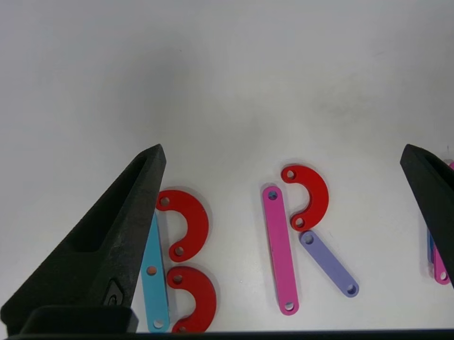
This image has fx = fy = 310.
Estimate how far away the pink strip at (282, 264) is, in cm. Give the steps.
Real size ≈ 13.2 cm
Opposite edges: (271, 186), (290, 314)
Apparent size = sqrt((290 - 271)^2 + (314 - 186)^2) = 129 px
Distance = focal length * real size / apparent size = 310 * 13.2 / 129 = 31.7 cm
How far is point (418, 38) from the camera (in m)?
0.351
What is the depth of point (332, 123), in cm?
33.0
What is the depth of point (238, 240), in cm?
31.0
